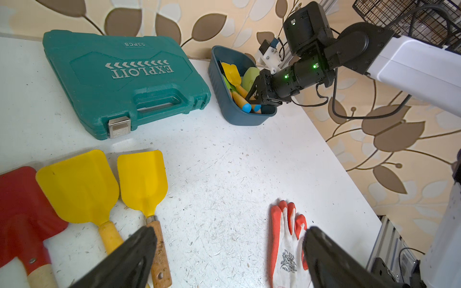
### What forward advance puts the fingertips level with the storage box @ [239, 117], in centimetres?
33.1 cm

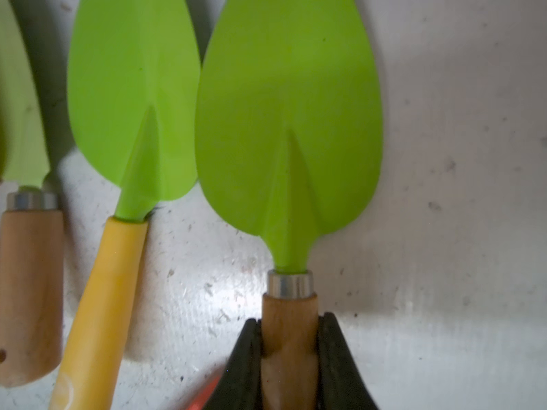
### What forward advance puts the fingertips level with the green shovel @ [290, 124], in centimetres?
2.8 cm

